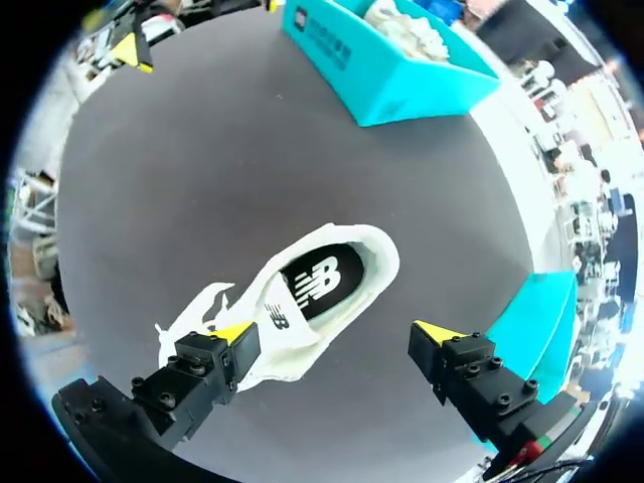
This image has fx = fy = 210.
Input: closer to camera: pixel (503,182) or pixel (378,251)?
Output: Pixel (378,251)
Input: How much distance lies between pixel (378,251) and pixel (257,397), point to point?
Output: 242 millimetres
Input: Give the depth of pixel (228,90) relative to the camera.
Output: 236 millimetres
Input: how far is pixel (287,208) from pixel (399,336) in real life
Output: 221 millimetres
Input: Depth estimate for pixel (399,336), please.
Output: 260 millimetres
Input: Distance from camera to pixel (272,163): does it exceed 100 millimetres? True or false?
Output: True
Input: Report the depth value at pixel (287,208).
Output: 242 millimetres
